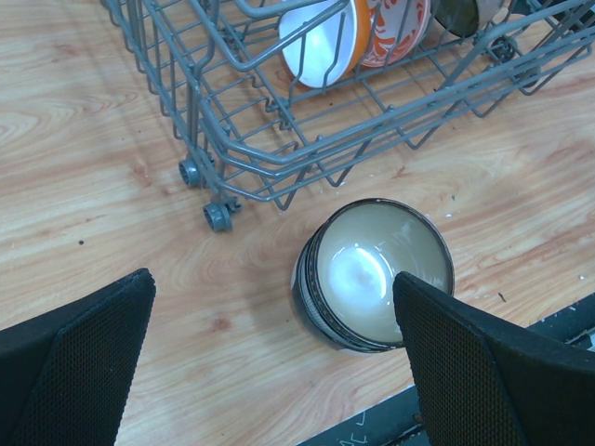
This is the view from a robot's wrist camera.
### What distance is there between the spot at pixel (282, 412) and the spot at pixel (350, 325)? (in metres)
0.103

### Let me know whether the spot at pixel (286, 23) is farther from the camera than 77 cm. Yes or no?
no

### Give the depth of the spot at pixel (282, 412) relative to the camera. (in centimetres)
33.5

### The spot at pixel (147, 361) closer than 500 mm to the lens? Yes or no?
yes

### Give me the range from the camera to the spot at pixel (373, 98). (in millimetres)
501

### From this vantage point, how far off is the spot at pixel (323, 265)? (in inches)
12.9

